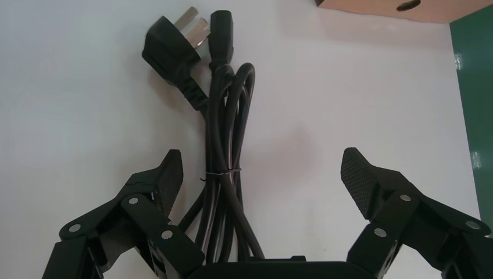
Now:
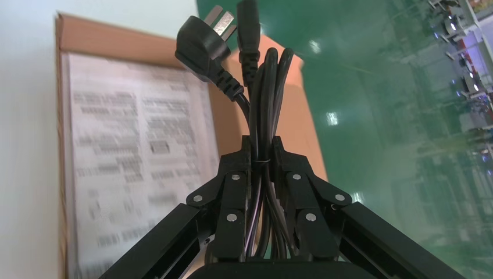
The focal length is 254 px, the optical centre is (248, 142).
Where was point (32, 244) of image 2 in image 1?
out of view
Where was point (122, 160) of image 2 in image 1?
out of view
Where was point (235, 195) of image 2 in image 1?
on the gripper
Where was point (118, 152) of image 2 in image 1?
out of view
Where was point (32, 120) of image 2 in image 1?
out of view
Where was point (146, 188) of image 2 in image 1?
out of view
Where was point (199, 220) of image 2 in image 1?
on the gripper
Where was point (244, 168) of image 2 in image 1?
on the gripper
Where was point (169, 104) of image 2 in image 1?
out of view
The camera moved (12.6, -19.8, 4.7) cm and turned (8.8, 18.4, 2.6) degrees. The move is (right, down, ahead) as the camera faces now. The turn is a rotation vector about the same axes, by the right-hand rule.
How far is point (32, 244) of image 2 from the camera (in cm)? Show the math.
In image 1: out of view, so can't triangulate
Estimated depth: about 19.4 cm
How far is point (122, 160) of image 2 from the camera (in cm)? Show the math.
In image 1: out of view, so can't triangulate
Estimated depth: about 24.6 cm
